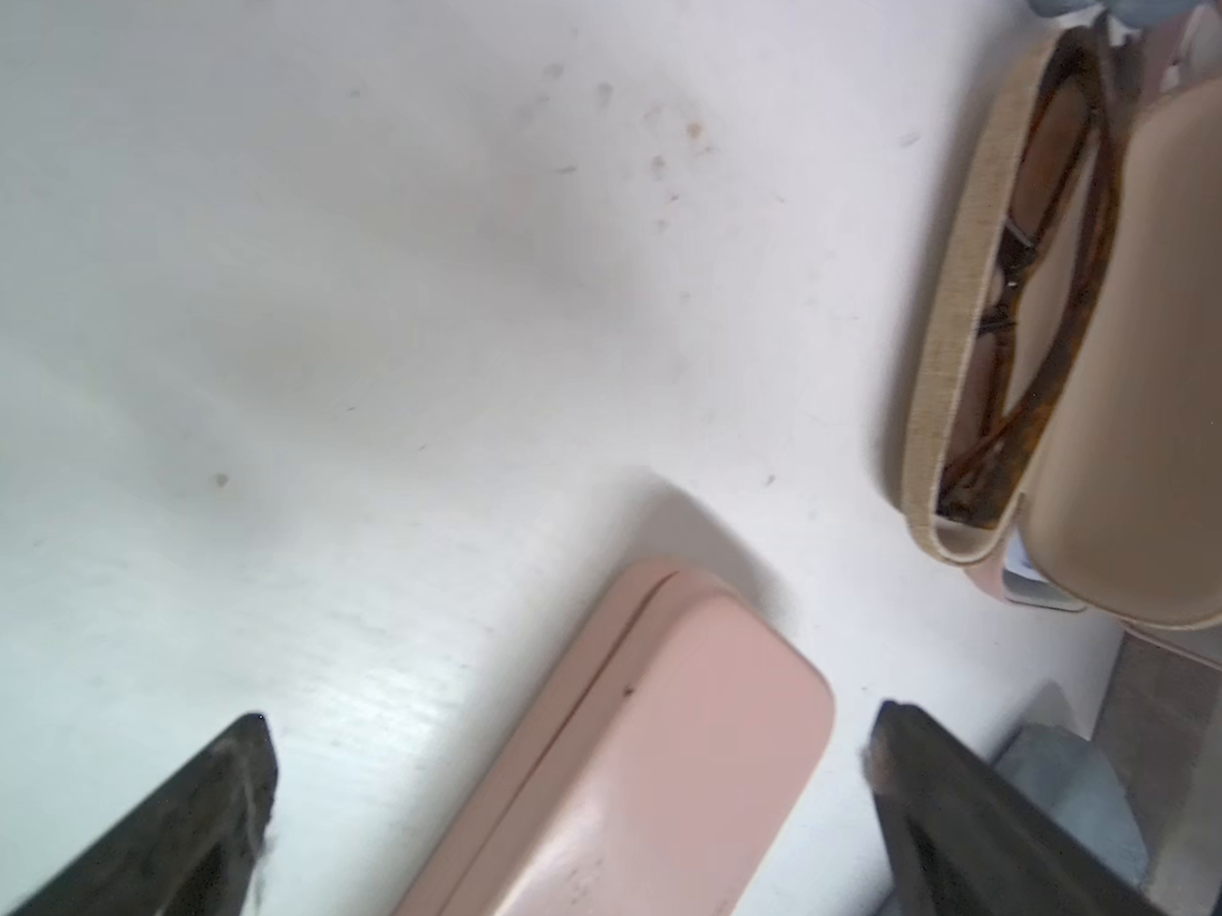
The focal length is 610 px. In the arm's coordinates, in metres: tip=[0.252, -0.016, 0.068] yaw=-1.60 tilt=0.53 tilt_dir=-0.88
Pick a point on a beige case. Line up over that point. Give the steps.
Beige case: pixel (1192, 346)
Where the gripper would land: (482, 571)
Error right in the image ≈ 0.197 m
Error up in the image ≈ 0.052 m
Image right, in the arm's axes = (cos(yaw), sin(yaw)) = (cos(-1.60), sin(-1.60)) = (-0.029, -1.000)
Image up, in the arm's axes = (-sin(yaw), cos(yaw)) = (1.000, -0.029)
Move = error right × image right + error up × image up = 0.197 × (-0.029, -1.000) + 0.052 × (1.000, -0.029) = (0.046, -0.199) m
Target = tip + move = (0.252, -0.016) + (0.046, -0.199) = (0.298, -0.215) m
Length of the move = √(0.046² + (-0.199)²) = 0.204 m
Lined up before the move (within 0.02 m)? 0.204 ≥ 0.02, so no
